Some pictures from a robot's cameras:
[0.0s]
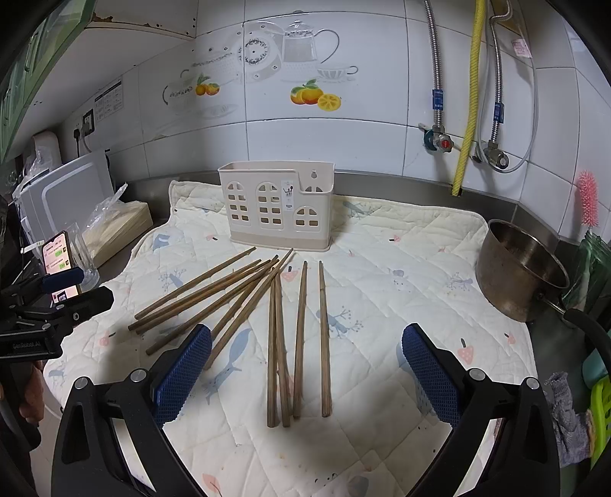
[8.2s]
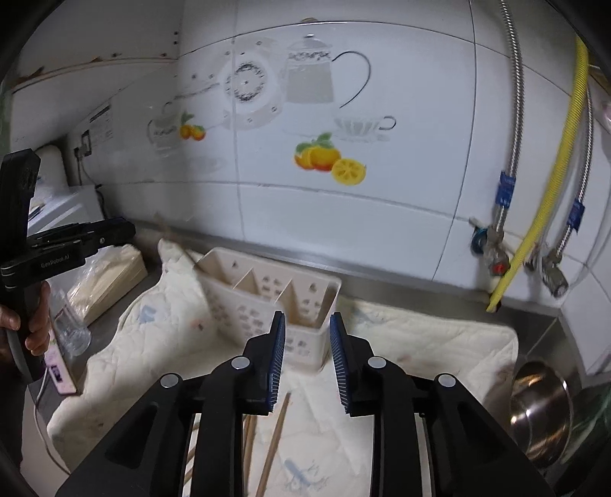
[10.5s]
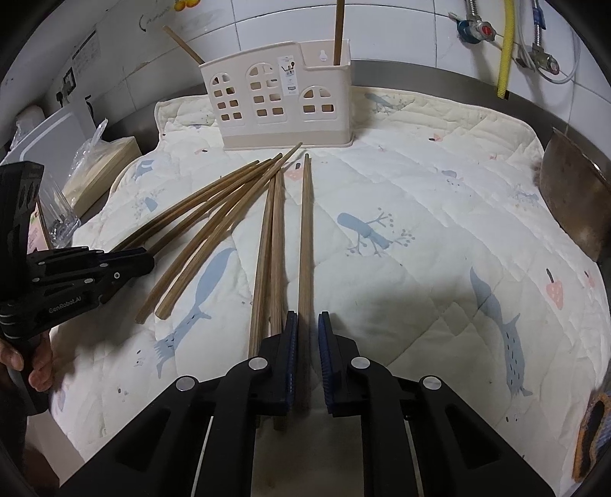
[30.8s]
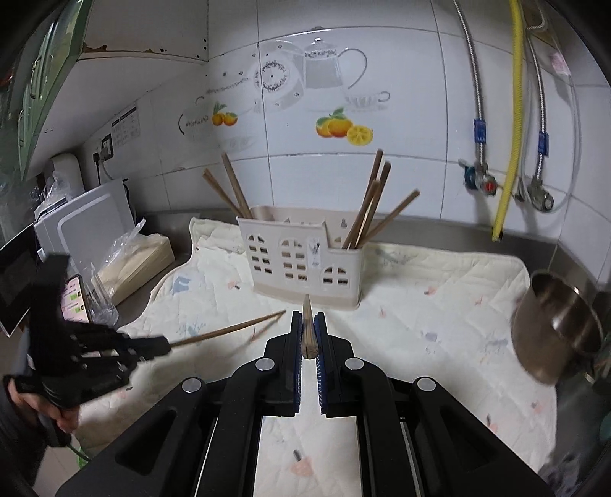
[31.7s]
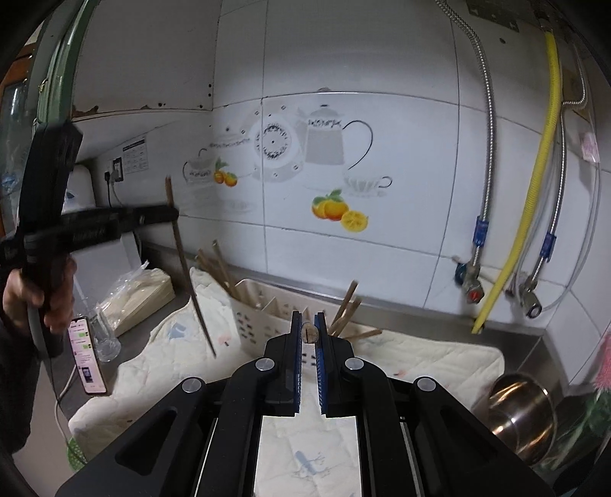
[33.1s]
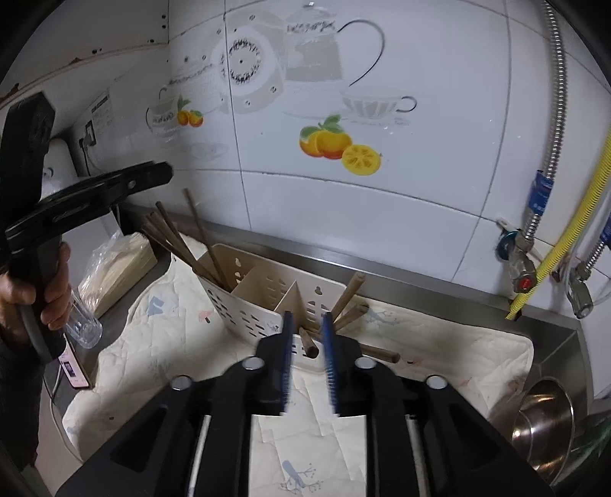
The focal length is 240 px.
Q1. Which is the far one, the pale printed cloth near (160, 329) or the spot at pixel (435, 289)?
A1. the pale printed cloth near (160, 329)

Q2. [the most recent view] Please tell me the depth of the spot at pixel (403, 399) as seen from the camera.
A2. 6 cm

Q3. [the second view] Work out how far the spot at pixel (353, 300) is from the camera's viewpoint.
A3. 37 cm

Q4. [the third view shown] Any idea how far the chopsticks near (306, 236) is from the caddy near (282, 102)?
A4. 19 cm

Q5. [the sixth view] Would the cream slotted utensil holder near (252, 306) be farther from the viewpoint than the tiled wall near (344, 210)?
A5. nope

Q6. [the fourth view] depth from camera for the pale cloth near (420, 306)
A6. 35 cm

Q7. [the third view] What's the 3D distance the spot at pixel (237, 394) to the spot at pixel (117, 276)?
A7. 15 cm

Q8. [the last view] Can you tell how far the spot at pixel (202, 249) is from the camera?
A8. 41 cm

